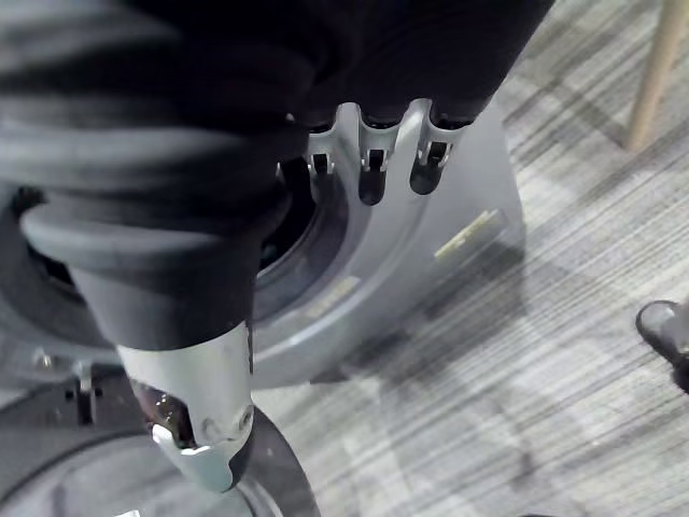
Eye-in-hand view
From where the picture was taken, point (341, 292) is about 44.5 cm away.
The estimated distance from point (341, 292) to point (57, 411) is 31.7 cm.
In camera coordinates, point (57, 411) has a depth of 29.4 cm.
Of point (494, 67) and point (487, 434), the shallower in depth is point (494, 67).
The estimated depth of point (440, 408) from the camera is 57.0 cm.
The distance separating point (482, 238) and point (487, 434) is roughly 31.5 cm.
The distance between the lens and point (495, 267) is 57.0 cm.
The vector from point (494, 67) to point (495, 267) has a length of 55.9 cm.
